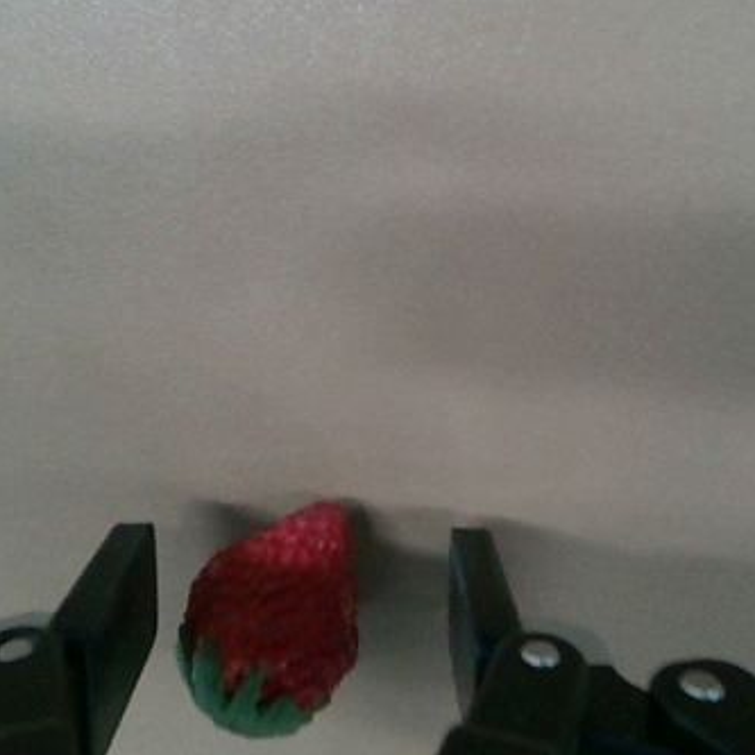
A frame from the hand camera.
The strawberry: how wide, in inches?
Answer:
1.1 inches
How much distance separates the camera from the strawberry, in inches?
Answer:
5.7 inches
